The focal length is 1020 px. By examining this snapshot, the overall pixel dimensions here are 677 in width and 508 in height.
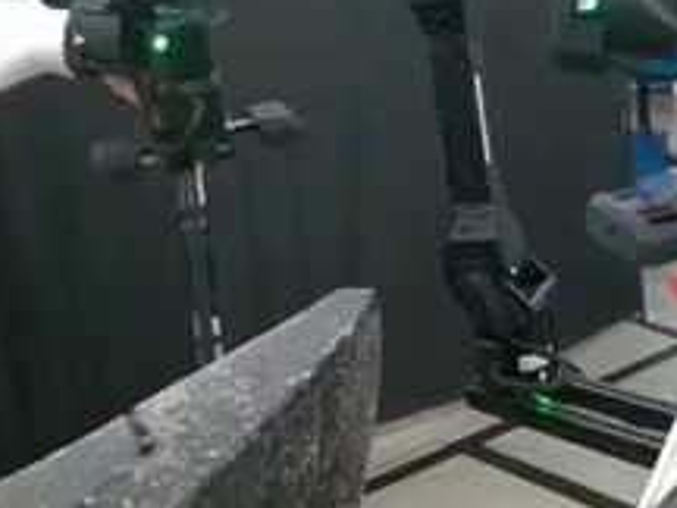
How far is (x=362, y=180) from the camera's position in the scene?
2.769 metres

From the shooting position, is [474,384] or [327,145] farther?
[327,145]

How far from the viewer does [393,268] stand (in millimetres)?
2898

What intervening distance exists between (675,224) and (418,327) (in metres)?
2.538

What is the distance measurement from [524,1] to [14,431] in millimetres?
1790

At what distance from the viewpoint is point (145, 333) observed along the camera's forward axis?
2.636 m

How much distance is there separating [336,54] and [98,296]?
0.830 metres

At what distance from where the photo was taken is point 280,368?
86 mm

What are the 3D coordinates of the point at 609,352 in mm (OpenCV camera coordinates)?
(979, 358, 3581)

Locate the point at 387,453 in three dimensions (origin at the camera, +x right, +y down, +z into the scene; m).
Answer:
(0.157, 0.573, 3.037)

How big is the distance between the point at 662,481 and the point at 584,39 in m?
0.313

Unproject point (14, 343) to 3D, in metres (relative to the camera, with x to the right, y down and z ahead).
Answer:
(-0.739, 0.200, 2.598)

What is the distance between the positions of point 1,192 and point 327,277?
81.2 centimetres

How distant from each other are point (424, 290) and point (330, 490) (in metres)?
2.909

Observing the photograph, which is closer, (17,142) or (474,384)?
(474,384)

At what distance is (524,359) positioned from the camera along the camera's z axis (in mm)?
853

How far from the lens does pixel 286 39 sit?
2.569 meters

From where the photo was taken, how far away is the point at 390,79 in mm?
2755

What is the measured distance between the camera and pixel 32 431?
103.86 inches

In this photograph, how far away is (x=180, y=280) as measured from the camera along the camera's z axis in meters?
2.618
